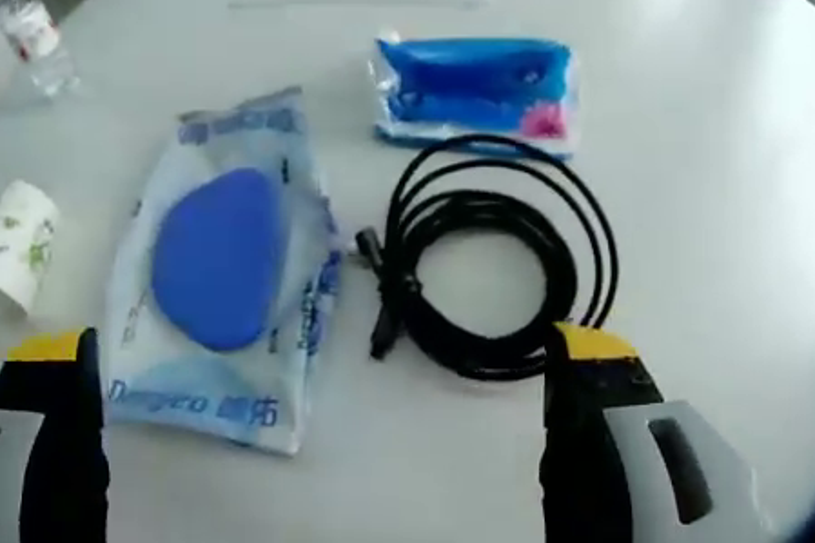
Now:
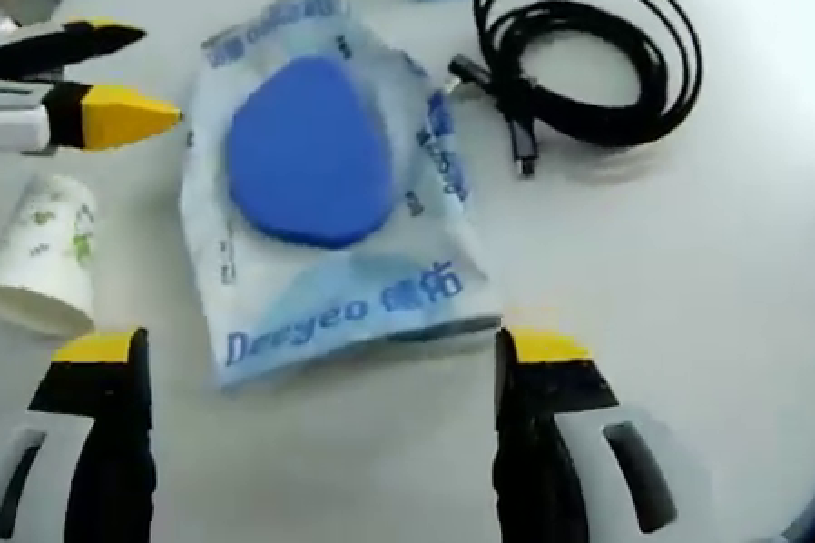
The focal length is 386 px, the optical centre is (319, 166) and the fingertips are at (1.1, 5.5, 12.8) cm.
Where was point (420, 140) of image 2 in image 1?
[304, 289]
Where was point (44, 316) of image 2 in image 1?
out of view
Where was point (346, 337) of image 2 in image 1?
[183, 421]
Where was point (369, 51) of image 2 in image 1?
[303, 185]
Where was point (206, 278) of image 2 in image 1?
[112, 330]
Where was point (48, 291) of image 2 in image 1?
out of view
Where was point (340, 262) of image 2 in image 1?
[205, 361]
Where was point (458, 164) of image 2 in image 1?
[322, 324]
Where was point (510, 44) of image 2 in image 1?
[421, 235]
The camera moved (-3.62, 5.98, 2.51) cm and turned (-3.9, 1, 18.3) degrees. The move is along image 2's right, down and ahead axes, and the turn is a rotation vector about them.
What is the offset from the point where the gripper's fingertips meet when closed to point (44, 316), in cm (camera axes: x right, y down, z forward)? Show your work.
In image 1: out of view, so can't triangulate
Estimated depth ≈ 16.2 cm
Right of the camera ≈ -15.3 cm
Down from the camera ≈ 8.4 cm
Offset = (right, down, depth) - fingertips = (-15.3, 8.4, 16.2) - (1.1, 5.5, 12.8) = (-16.4, 2.9, 3.4) cm
If I closed now, would that point be between the fingertips? no
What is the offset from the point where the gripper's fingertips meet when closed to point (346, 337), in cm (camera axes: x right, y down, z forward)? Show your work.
In image 1: (183, 421)
Lens distortion: too large to triangulate
Estimated depth ≈ 11.1 cm
Right of the camera ≈ 0.8 cm
Down from the camera ≈ 5.3 cm
Offset = (right, down, depth) - fingertips = (0.8, 5.3, 11.1) - (1.1, 5.5, 12.8) = (-0.3, -0.2, -1.7) cm
If I closed now, would that point be between the fingertips? yes
